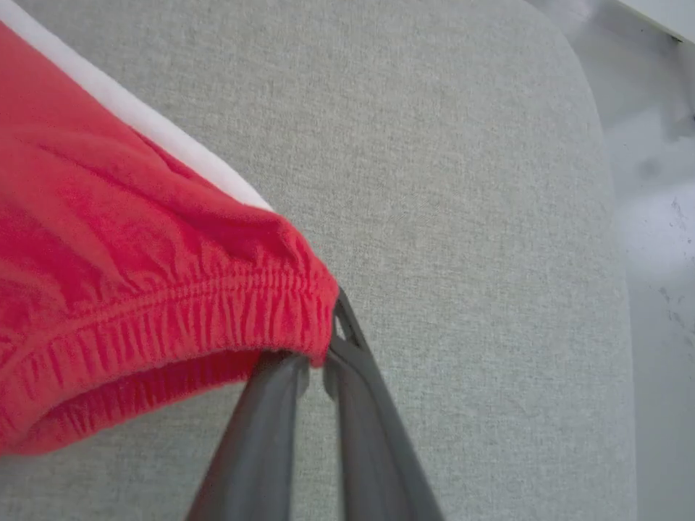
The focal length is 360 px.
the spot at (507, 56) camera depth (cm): 24
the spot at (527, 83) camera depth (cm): 24
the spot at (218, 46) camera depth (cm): 15
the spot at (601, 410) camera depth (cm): 21
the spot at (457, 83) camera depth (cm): 21
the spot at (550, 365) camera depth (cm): 20
